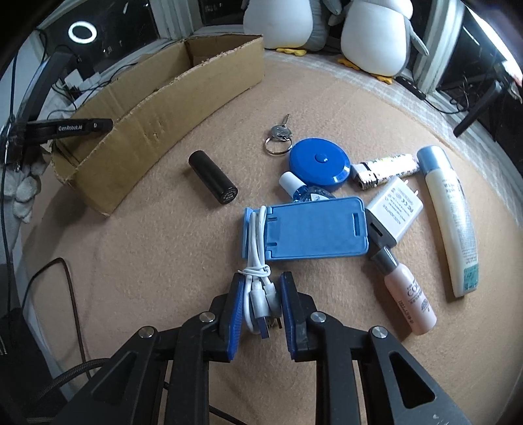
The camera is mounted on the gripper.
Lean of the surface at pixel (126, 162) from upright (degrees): 8
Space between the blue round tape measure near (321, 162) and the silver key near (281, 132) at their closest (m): 0.019
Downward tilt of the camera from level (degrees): 64
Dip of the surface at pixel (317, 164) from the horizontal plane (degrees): 2
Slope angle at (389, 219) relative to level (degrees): 2
